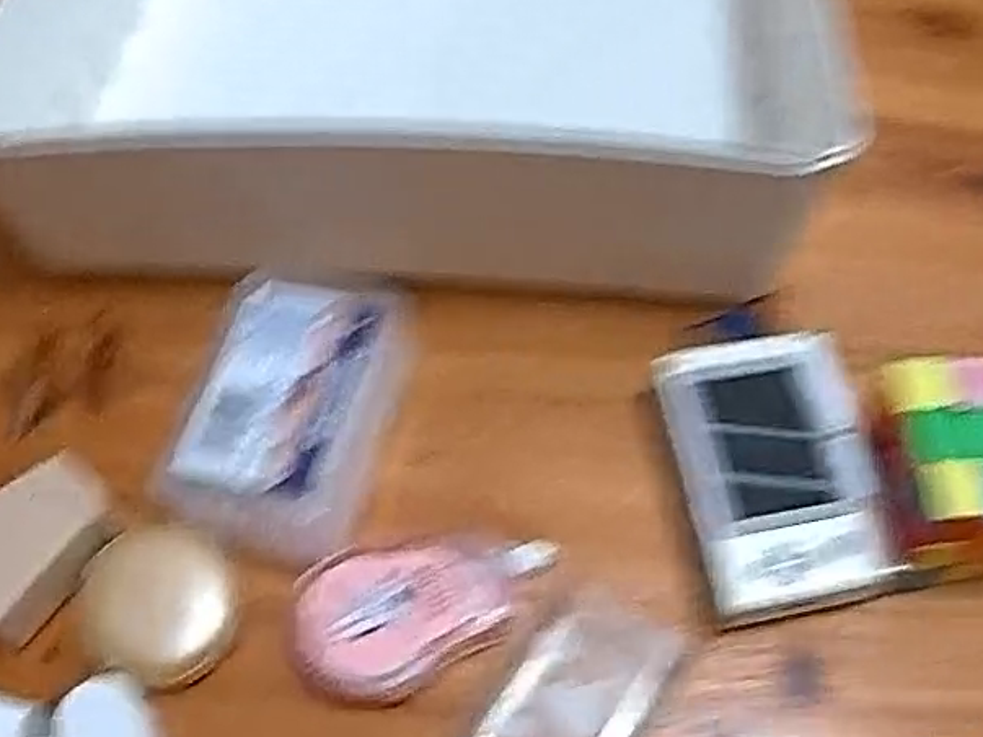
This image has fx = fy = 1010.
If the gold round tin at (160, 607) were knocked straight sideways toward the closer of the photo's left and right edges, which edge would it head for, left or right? left
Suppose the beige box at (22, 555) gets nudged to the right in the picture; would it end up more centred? yes
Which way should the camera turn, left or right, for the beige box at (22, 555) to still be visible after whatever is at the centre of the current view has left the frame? left
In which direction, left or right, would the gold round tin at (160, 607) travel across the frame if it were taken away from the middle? left
